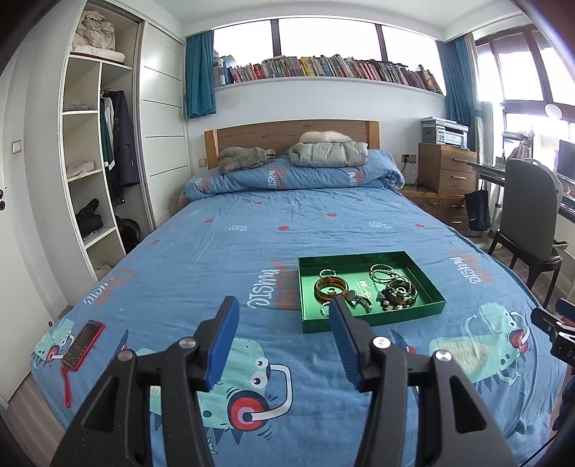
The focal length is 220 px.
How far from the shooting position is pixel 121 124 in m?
1.005

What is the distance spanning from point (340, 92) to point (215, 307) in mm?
1979

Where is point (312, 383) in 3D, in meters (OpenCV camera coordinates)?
(0.042, 0.216, 0.284)

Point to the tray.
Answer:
(374, 322)

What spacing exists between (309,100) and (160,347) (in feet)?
6.587

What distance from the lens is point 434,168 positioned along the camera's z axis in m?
1.535

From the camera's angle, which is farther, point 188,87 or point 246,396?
point 188,87

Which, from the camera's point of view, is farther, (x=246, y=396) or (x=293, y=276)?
(x=293, y=276)

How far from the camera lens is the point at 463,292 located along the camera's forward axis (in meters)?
0.392

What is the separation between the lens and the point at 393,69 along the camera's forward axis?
4.742ft

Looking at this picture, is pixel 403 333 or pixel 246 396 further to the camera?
pixel 403 333

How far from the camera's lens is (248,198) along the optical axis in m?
1.306

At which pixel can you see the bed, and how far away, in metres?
(252, 223), 0.912 metres

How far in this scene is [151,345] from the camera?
1.143 feet

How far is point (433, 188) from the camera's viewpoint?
159.1 centimetres

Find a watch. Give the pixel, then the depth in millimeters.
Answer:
(358, 300), 431 millimeters

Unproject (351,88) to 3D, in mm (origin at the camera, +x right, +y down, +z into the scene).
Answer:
(604, -1382, 1570)

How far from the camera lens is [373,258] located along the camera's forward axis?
550 millimetres

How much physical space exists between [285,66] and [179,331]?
2129 millimetres

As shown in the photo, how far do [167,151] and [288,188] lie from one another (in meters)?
1.073
